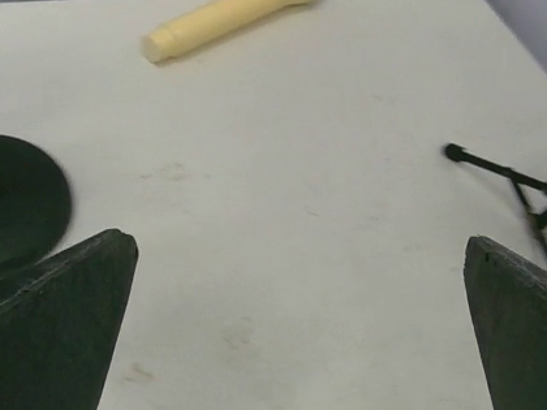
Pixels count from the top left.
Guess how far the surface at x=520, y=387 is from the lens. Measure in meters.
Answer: approximately 0.11 meters
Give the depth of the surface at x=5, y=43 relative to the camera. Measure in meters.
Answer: approximately 0.48 meters
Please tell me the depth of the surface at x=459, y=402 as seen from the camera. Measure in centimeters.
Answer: approximately 42 centimeters
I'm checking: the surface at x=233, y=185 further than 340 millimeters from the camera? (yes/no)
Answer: yes
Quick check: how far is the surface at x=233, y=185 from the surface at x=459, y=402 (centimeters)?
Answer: approximately 24 centimeters
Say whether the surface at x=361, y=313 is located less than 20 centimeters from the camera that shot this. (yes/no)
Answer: no
